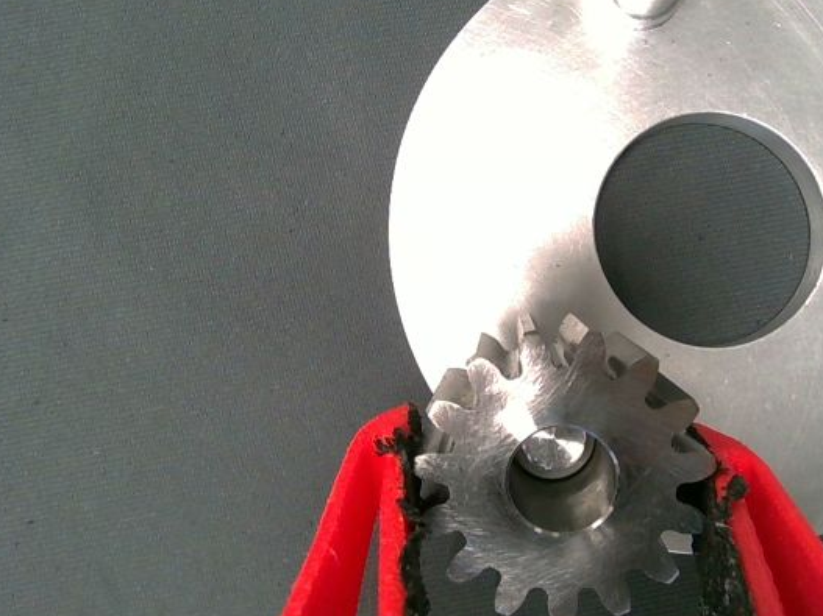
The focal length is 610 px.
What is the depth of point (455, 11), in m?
0.138
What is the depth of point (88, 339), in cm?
13.3
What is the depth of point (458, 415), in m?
0.080
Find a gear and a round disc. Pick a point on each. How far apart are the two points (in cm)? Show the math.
Gear: at (564, 457), depth ≈ 8.6 cm
Round disc: at (789, 47), depth ≈ 13.1 cm
Offset across the image ≈ 9.4 cm
Depth offset = 13.1 - 8.6 = 4.5 cm
Distance = √(offset across the image² + depth offset²) = √(9.4² + 4.5²) = 10.4 cm
